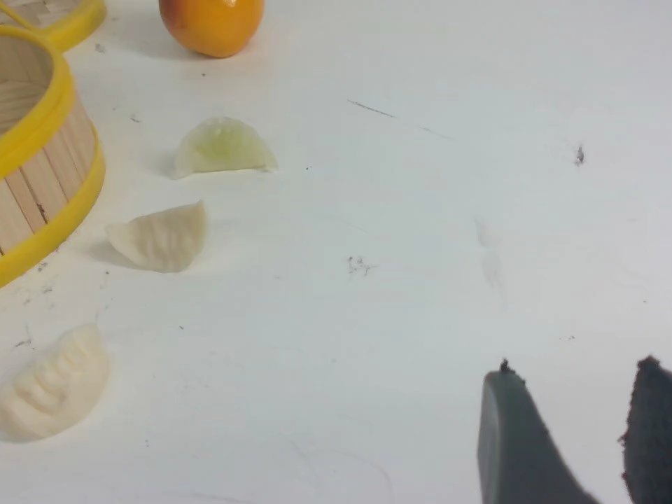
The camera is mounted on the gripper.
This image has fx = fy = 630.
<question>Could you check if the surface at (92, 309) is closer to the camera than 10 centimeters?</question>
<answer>No</answer>
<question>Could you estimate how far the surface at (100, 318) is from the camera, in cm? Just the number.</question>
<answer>30.3</answer>
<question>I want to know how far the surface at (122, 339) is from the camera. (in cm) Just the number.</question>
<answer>29.2</answer>
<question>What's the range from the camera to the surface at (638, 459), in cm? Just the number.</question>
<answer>10.6</answer>
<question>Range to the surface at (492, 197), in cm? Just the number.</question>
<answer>34.7</answer>
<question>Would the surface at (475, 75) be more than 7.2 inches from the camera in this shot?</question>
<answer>Yes</answer>
